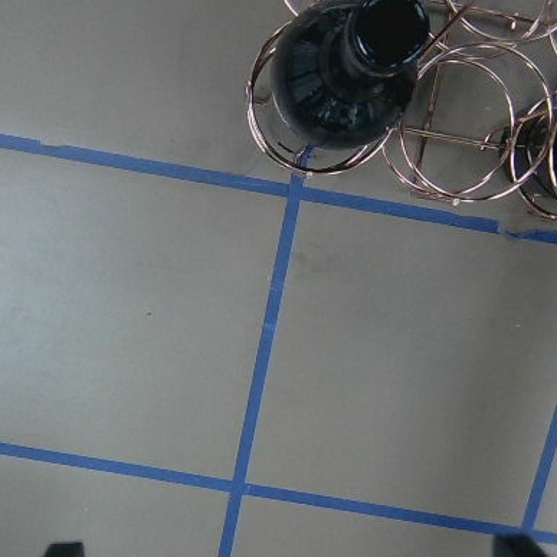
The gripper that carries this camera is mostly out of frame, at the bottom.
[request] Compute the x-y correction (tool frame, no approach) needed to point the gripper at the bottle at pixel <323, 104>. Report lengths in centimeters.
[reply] Right by 2.9 cm, then up by 13.9 cm.
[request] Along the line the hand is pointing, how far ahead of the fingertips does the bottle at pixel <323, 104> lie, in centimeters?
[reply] Around 16.4 cm.
